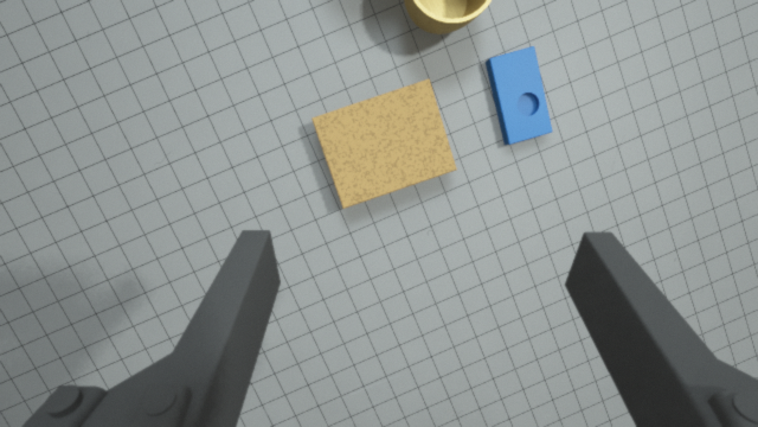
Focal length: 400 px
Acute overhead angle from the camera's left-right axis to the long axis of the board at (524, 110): 74 deg
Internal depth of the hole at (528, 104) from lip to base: 0.2 inches
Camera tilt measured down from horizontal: 82 deg
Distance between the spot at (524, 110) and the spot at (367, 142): 4.6 inches
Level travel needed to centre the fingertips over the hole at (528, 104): 4.9 inches
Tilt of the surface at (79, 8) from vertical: 90 deg
